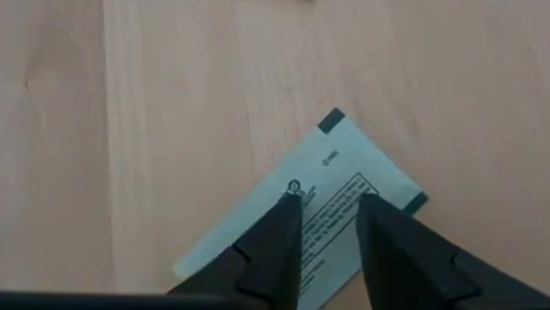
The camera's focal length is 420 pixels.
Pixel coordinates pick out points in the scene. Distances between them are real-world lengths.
- Please compute the straight-line distance between the spot at pixel (450, 54) and the spot at pixel (21, 154). A rough figure will do.
- 6 inches
- What's the distance between the spot at pixel (235, 286) and the spot at pixel (296, 31)? A rough figure will do.
- 3 inches
- How far does the spot at pixel (129, 173) lie from the point of view of this shot? A rough figure will do.
- 5 inches
- From the spot at pixel (188, 237), how far is the packet at pixel (365, 169)? A rough figure will do.
- 2 inches
- How far away from the viewer does the packet at pixel (365, 169) sit? A rough figure will do.
- 4 inches
- What's the camera's distance to the spot at pixel (450, 54)? A rough figure will do.
- 5 inches
- Estimate the camera's range to the spot at pixel (296, 31). A rough figure will do.
- 5 inches
- distance from the spot at pixel (4, 282) to the spot at pixel (129, 173)? A rough figure will do.
- 2 inches
